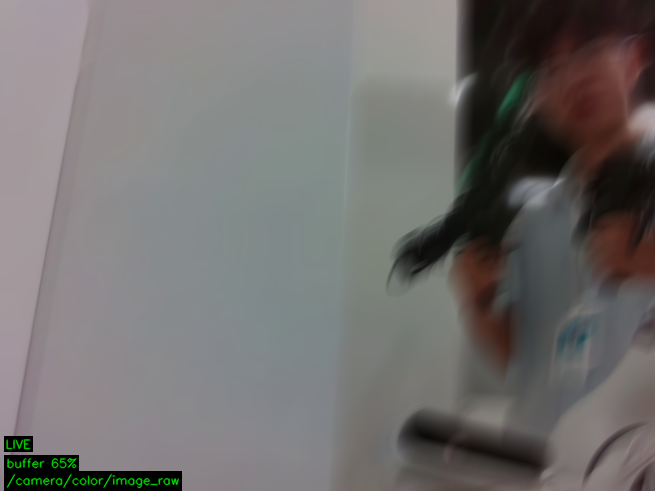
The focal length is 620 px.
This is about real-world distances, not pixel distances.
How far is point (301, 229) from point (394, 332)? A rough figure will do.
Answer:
Roughly 114 centimetres in a straight line.
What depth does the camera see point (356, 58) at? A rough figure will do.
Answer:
Looks like 92 centimetres.
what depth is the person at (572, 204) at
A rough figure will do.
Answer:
107 centimetres or so.
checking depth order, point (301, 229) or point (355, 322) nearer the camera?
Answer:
The closer one is point (301, 229).
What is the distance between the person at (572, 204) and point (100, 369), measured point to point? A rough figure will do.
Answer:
About 79 centimetres apart.
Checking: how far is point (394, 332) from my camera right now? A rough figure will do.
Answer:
I'd say 191 centimetres.
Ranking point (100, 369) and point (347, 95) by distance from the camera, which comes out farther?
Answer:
I think point (347, 95).
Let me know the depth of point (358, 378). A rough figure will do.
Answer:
About 186 centimetres from the camera.
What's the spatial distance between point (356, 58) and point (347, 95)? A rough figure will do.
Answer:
It's about 6 centimetres.
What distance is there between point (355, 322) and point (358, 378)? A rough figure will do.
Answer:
approx 17 centimetres
